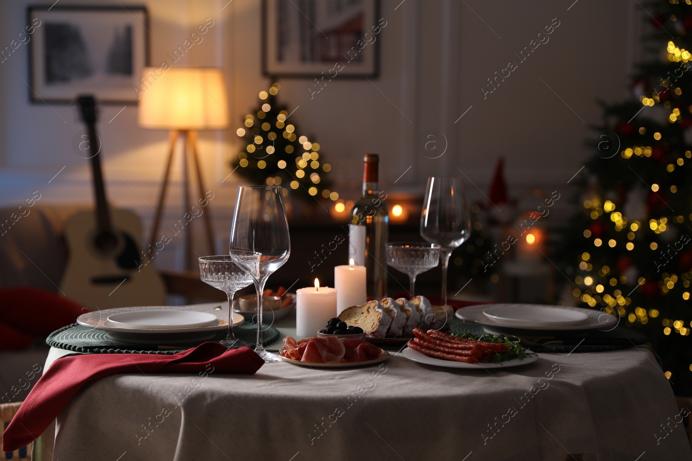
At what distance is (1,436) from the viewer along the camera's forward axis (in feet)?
5.01

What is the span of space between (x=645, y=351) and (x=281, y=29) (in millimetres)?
3605

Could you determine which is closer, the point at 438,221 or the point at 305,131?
the point at 438,221

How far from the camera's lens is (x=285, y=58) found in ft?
14.2

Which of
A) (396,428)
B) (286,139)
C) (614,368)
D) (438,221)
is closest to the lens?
(396,428)

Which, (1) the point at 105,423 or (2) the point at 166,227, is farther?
(2) the point at 166,227

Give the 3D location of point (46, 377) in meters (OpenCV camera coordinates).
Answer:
(-0.54, 0.26, 1.12)

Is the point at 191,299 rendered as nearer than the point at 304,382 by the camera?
No

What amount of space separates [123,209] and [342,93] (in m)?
1.72

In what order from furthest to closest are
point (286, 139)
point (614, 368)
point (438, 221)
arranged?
point (286, 139) > point (438, 221) > point (614, 368)

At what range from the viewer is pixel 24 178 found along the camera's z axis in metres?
4.28

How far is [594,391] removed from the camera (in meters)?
1.04

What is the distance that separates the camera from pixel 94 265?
325 cm

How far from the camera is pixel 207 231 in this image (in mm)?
3955

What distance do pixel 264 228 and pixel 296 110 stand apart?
3.29 m

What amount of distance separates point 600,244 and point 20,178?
3.76 metres

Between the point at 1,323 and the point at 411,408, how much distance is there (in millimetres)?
2211

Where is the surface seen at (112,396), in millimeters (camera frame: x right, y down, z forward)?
(-397, 283, 1064)

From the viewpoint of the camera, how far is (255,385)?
1007 mm

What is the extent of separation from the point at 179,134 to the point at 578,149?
2815 mm

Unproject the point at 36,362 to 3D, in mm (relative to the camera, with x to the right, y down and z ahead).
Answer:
(-1240, 528, 2502)

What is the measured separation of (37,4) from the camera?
13.7 ft

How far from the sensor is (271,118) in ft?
13.8
